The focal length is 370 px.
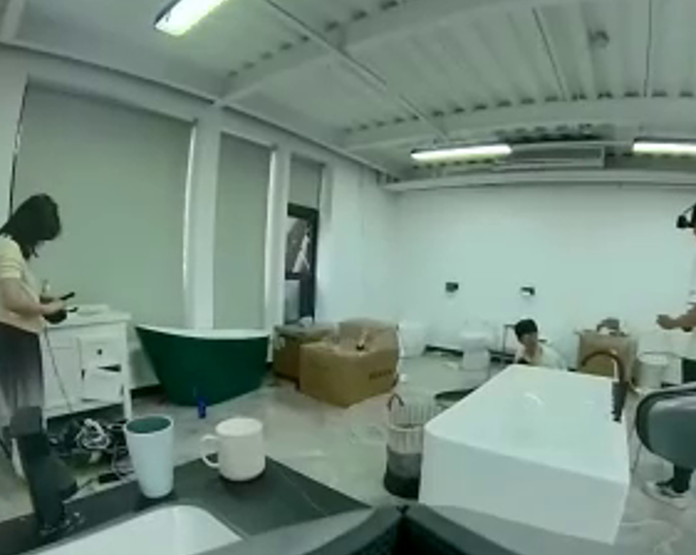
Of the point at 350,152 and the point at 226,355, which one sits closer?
the point at 226,355

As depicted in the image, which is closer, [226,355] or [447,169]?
[226,355]

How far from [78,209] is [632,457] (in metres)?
4.620

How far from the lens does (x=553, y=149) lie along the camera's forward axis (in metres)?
3.888

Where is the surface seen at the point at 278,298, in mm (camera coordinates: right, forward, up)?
(-817, 4407, -239)

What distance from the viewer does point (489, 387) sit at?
188.9 cm

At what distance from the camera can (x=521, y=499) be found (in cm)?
106.2

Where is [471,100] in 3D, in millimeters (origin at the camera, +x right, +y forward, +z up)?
(1204, 3543, 1819)

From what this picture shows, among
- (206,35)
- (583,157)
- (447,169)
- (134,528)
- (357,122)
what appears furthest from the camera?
(447,169)

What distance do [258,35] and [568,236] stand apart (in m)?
4.221

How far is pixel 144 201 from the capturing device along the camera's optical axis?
3.234m

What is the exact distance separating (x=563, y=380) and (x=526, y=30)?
2447 mm

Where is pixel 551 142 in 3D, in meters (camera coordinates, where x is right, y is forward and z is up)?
(2.220, 3.779, 1.572)

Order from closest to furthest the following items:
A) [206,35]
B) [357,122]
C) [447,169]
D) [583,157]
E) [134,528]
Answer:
[134,528] → [206,35] → [583,157] → [357,122] → [447,169]

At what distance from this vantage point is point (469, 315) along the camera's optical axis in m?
5.303

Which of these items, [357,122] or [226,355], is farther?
[357,122]

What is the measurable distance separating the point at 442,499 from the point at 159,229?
3.260 m

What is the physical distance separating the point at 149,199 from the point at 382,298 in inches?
149.76

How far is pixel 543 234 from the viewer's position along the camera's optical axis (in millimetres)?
4696

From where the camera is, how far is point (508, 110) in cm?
347.1

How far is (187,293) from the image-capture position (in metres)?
3.573

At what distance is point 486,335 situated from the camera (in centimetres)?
463.8

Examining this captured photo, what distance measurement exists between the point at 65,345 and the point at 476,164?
5144 millimetres
